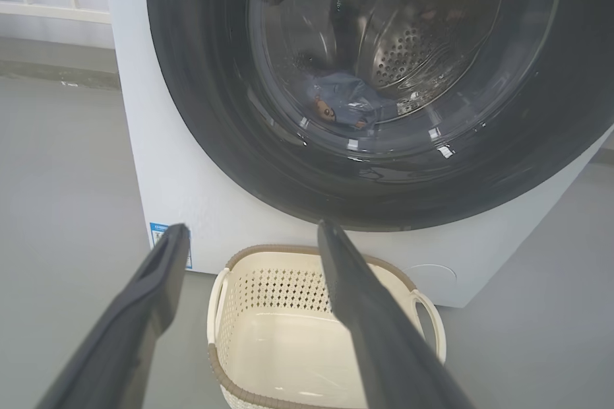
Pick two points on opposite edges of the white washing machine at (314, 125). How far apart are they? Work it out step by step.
Actual span ≈ 51.8 cm
Edge pixels: (128, 125), (613, 125)
Apparent span = 613 - 128 = 485 px
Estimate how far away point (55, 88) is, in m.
1.112
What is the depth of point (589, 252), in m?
0.705
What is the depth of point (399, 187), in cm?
38.0
